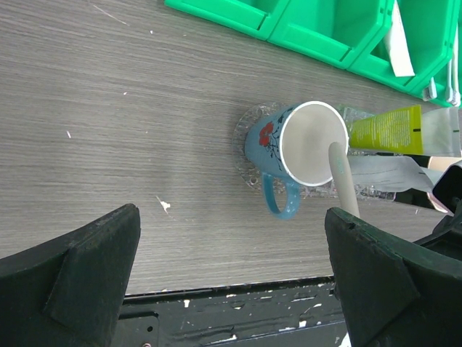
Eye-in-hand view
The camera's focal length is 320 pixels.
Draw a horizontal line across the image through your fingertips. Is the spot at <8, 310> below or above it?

below

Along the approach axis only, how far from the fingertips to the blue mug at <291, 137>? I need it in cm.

19.7 centimetres

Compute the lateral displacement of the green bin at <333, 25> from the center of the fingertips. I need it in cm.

13.5 centimetres right

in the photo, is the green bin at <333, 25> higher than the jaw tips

yes

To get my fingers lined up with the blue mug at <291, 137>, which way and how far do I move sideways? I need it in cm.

6.9 centimetres right

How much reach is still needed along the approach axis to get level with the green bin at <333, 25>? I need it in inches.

13.6 inches

